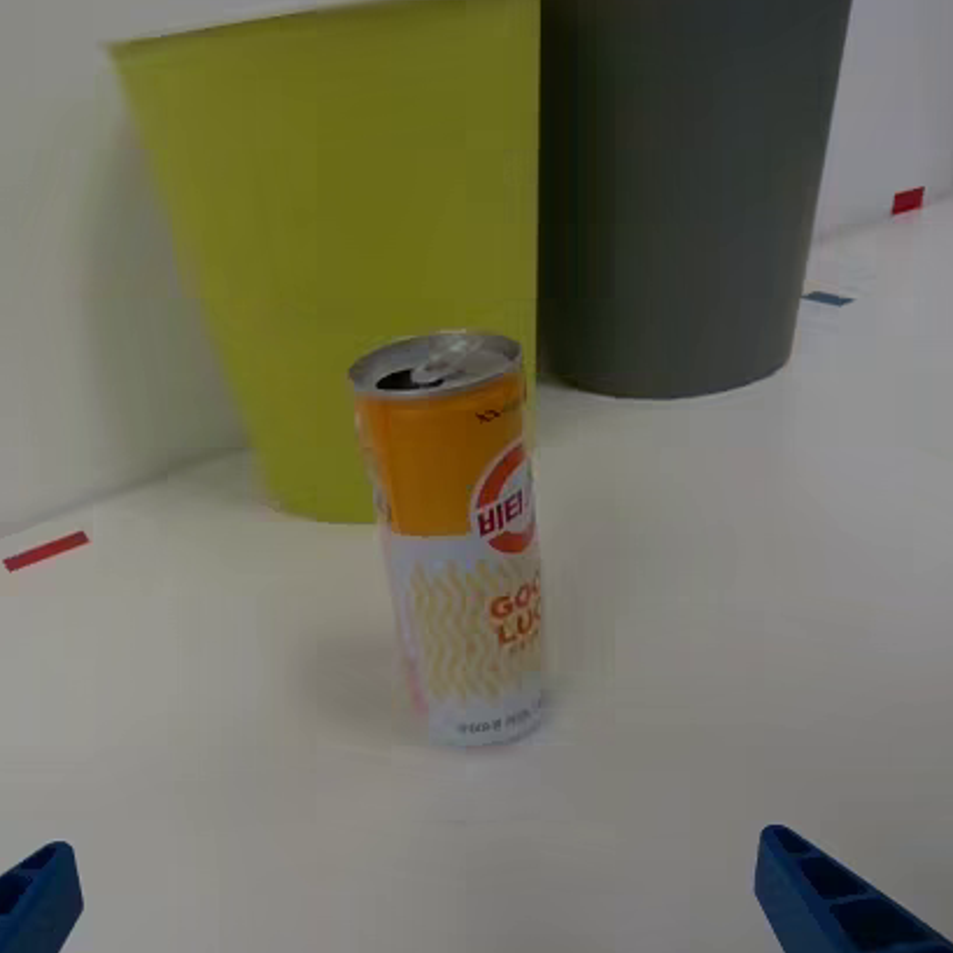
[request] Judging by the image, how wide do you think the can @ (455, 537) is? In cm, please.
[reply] 4.8 cm
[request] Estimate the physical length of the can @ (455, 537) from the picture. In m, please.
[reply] 0.137 m
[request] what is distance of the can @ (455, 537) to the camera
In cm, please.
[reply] 27.4 cm
